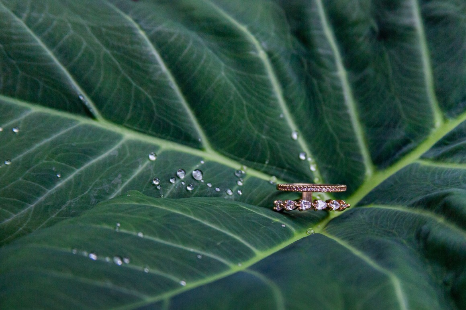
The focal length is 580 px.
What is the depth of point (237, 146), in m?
0.171
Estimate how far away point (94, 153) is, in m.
0.158
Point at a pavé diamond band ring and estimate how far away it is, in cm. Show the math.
Location: (308, 197)
Opposite edges: (273, 201), (348, 203)
Apparent span = √((348 − 273)² + (203 − 201)²) = 75 px
True span ≈ 2.1 cm
Depth = focal length × true span ÷ apparent span = 580 × 2.1 ÷ 75 = 16.2 cm
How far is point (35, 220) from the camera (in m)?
0.150
